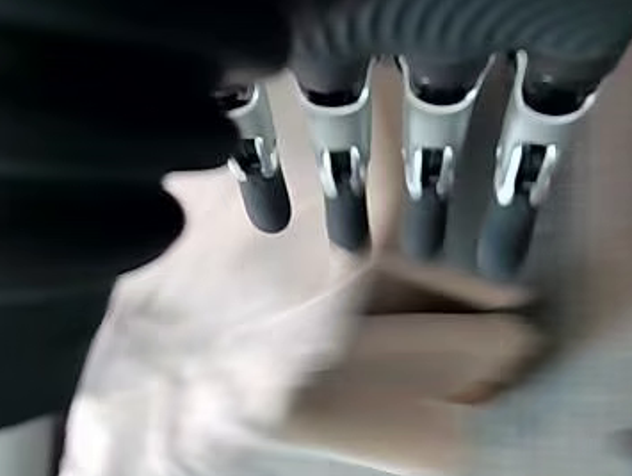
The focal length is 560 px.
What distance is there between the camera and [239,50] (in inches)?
2.76

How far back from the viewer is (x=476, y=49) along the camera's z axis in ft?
0.285

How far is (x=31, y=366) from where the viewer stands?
0.356ft

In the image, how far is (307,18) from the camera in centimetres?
7.8

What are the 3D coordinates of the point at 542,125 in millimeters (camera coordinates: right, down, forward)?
(55, -27, 137)

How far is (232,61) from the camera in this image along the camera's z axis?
71mm

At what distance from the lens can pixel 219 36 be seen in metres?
0.067

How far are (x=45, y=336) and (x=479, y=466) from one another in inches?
28.93

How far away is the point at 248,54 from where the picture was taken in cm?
7.1

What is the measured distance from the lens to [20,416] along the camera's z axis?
0.371 ft

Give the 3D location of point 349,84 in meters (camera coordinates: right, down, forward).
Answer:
(0.009, -0.039, 0.155)

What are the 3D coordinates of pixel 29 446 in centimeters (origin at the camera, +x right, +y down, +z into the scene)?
(-6.3, 4.6, 12.4)

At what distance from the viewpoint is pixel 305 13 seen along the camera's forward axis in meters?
0.075
